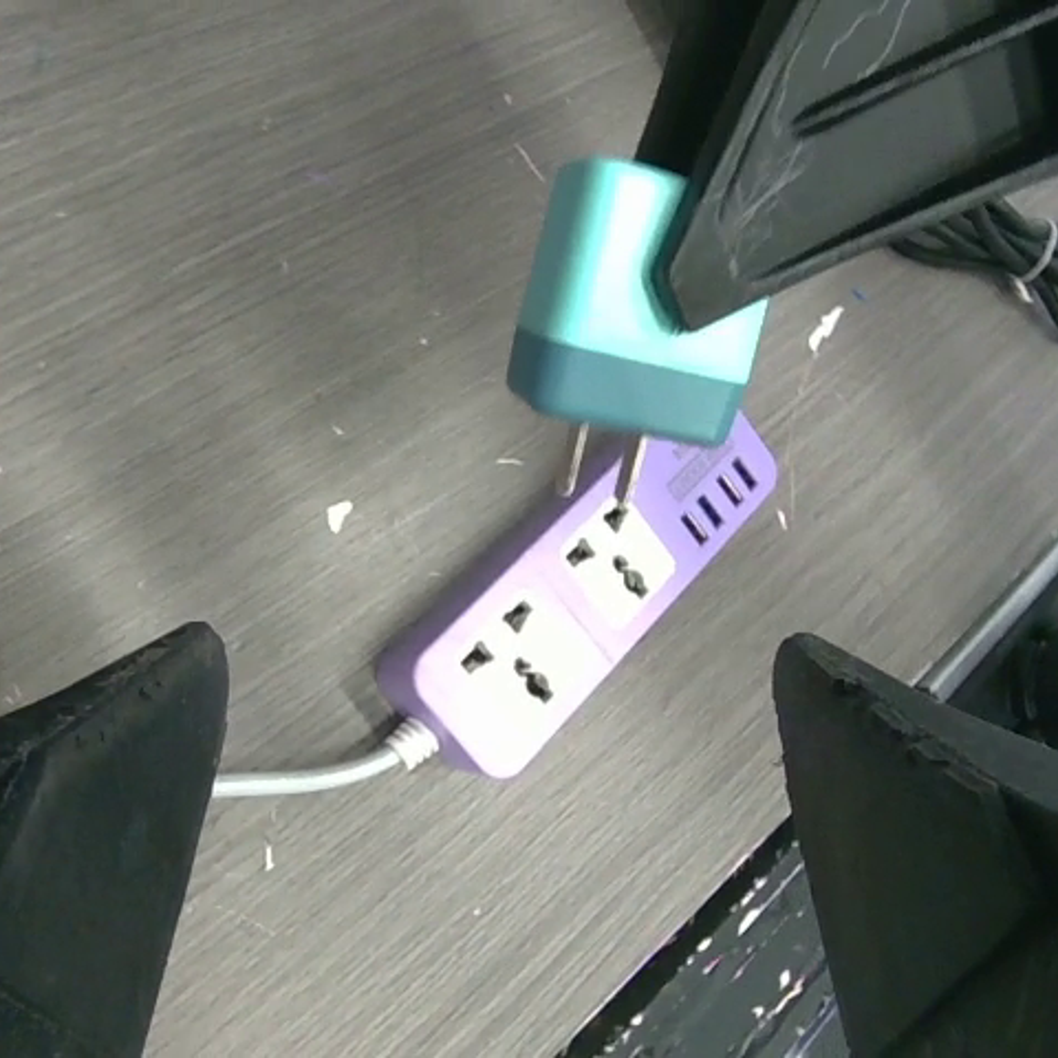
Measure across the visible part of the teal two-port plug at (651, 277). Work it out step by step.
Real size ≈ 4.4 cm
Edge pixels: (613, 430), (676, 178)
Size in the image = √((676 − 613)² + (430 − 178)²) = 260 px
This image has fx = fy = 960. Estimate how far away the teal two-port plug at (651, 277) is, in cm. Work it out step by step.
Distance = focal length × real size ÷ size in the image = 960 × 4.4 ÷ 260 = 16.2 cm
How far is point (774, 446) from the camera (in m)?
0.389
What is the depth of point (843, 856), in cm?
11.7
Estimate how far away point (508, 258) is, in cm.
34.3
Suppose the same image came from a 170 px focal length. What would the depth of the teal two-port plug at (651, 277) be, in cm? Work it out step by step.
Distance = focal length × real size ÷ size in the image = 170 × 4.4 ÷ 260 = 2.9 cm
